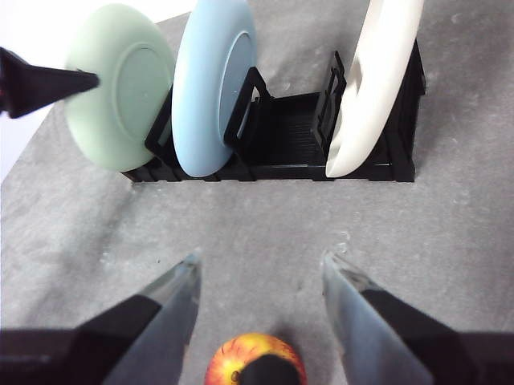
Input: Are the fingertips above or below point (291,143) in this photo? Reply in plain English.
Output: The fingertips appear below point (291,143) in the photo.
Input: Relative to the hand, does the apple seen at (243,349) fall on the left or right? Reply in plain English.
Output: Easy: left.
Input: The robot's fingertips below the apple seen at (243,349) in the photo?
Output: No.
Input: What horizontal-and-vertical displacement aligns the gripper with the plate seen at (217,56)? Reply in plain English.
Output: Roughly 4.0 cm to the left and 6.8 cm up.
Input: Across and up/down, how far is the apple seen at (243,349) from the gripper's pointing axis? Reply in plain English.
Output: The alignment correction needed for the apple seen at (243,349) in gripper coordinates is 1.4 cm to the left and 13.4 cm down.
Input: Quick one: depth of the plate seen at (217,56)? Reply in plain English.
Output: Maybe 32.2 cm.
